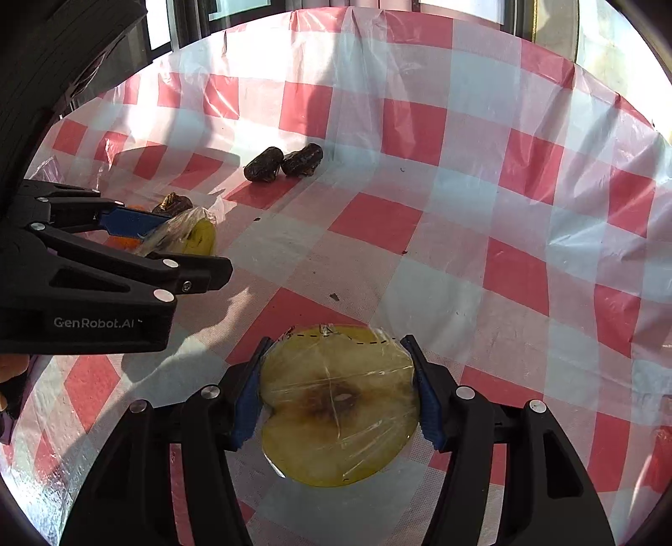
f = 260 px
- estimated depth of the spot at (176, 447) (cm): 9.2
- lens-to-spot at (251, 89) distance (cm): 20.6
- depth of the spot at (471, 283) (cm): 14.8
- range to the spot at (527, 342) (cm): 12.0
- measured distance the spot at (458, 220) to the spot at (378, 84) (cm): 13.4
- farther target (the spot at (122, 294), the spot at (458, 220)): spot at (458, 220)
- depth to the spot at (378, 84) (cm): 17.2
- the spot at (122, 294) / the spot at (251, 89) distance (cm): 25.4
